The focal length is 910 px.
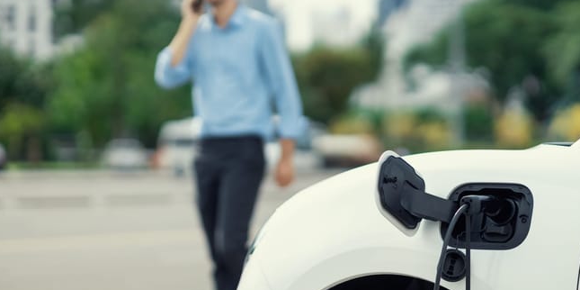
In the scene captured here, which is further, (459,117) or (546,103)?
(546,103)

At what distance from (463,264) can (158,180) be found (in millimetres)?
27125

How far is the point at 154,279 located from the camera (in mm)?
6779

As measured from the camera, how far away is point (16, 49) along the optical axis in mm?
27055

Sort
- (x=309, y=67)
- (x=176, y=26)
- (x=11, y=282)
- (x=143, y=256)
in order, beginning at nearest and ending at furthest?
(x=11, y=282)
(x=143, y=256)
(x=176, y=26)
(x=309, y=67)

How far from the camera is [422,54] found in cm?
6080

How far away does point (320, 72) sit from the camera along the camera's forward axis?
66.2 metres

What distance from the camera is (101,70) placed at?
1672 inches

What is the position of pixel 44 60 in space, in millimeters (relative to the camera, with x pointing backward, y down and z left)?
(-38477, -3540, 10335)

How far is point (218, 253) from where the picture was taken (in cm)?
422

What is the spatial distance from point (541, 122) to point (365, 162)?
72.1 feet

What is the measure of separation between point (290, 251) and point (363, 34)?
71074 millimetres

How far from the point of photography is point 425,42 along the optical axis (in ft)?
201

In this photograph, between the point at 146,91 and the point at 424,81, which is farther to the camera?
the point at 424,81

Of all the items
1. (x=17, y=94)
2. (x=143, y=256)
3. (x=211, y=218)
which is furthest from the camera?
(x=17, y=94)

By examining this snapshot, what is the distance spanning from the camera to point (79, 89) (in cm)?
4201

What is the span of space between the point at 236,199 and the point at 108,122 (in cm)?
4104

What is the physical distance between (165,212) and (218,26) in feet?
33.1

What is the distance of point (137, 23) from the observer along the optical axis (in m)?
48.0

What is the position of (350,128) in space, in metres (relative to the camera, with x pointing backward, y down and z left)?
(-54.04, -0.99, -3.57)

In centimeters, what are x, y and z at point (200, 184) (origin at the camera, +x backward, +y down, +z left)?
(-430, 18, 42)

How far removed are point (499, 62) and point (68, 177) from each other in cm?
3365

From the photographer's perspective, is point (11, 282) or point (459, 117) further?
point (459, 117)
